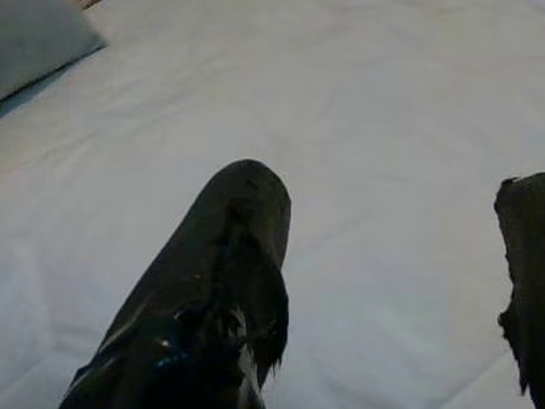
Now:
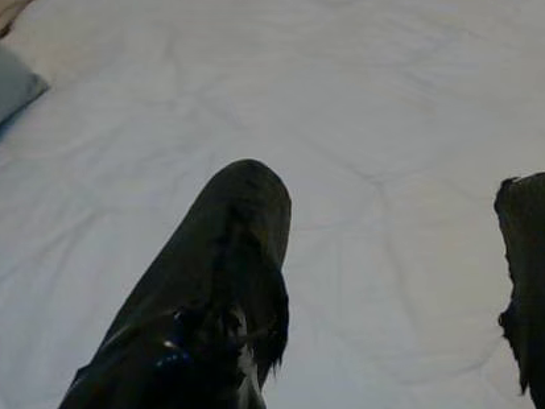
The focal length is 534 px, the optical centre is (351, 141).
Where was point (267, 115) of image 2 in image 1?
[236, 88]
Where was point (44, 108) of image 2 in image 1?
[96, 59]
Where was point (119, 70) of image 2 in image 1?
[157, 39]
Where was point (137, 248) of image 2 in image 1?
[103, 163]
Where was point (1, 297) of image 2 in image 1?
[12, 177]
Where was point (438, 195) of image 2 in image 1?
[316, 166]
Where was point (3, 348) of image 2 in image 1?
[0, 207]
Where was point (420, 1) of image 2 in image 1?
[400, 16]
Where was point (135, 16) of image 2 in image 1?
out of view
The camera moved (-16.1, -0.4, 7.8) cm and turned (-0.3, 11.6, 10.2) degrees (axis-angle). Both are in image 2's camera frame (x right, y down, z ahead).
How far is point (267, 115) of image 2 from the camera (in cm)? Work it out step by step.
Same point in image 1: (236, 88)
Lens distortion: small
Corrected for the turn = (236, 88) rotated by (0.3, -11.6, -10.2) degrees = (108, 114)
Disparity in x = 108 - 267 = -159 px
Pixels from centre = 108 - 351 = -243 px
Depth = (focal length * move right - pixels from centre * move ahead) / disparity = (534 * (-16.1) - (-243) * 7.8) / (-159) = (-8597.4 - (-1895.4)) / (-159) = -6702 / (-159) = 42.2 cm
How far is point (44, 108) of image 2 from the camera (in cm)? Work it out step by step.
Same point in image 1: (96, 59)
Lens distortion: small
Corrected for the turn = (96, 59) rotated by (0.3, -11.6, -10.2) degrees = (-66, 108)
Disparity in x = -66 - 44 = -110 px
Pixels from centre = -66 - 351 = -417 px
Depth = (focal length * move right - pixels from centre * move ahead) / disparity = (534 * (-16.1) - (-417) * 7.8) / (-110) = (-8597.4 - (-3252.6)) / (-110) = -5344.8 / (-110) = 48.6 cm
